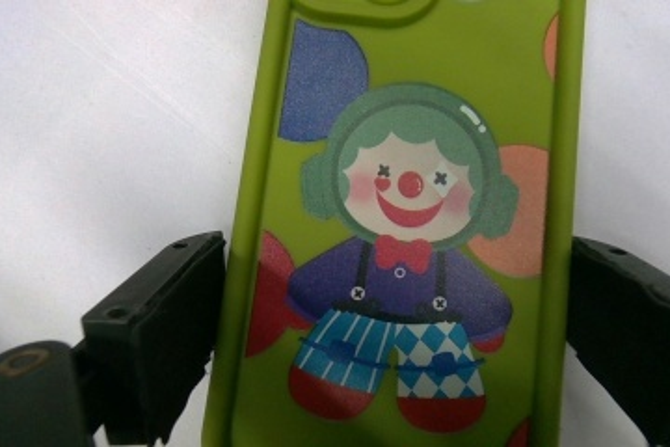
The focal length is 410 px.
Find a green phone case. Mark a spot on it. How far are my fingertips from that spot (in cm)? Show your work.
Where the fingertips would meet: pixel (381, 247), depth ≈ 11.2 cm
Green phone case: pixel (503, 56), depth ≈ 9.6 cm
Ahead = object depth − fingertip depth = 9.6 − 11.2 = -1.6 cm
Right of the fingertips ≈ 2.8 cm
Down from the fingertips ≈ -4.6 cm
Total distance = √(ahead² + right² + down²) = √((-1.6)² + 2.8² + (-4.6)²) = 5.6 cm
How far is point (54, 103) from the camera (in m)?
0.11
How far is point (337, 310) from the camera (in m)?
0.09
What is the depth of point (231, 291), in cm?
8.1
